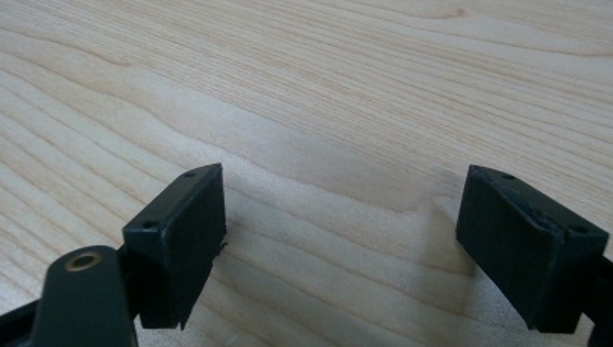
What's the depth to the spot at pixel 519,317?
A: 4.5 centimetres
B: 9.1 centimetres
B
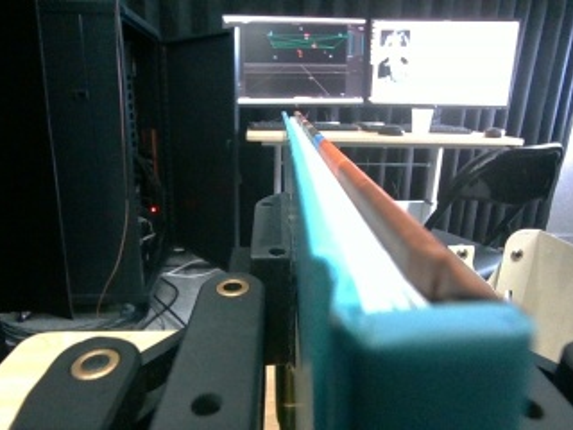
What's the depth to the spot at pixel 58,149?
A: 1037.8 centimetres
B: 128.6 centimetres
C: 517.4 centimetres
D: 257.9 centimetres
B
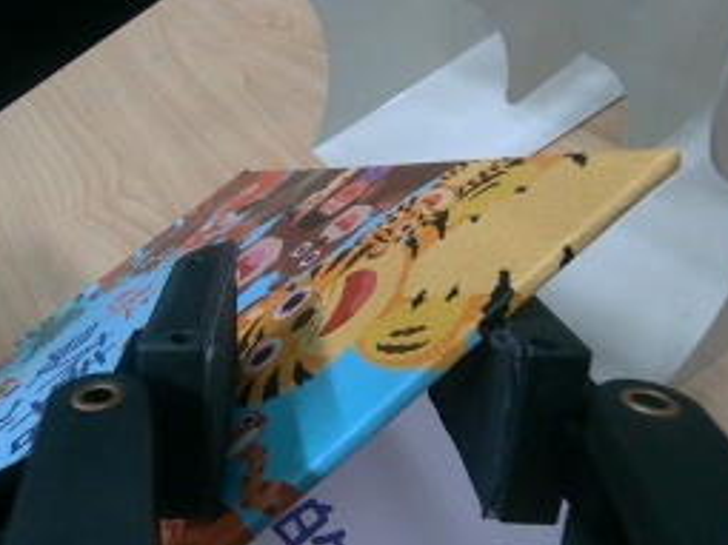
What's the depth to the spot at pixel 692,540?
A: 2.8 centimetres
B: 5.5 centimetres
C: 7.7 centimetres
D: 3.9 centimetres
B
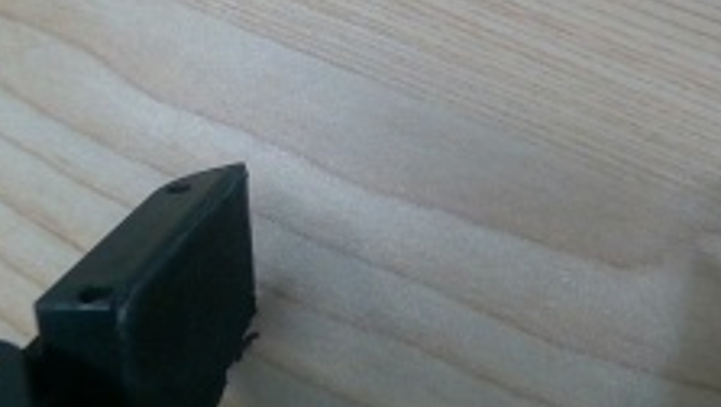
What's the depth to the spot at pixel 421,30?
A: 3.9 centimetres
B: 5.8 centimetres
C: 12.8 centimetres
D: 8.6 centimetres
C
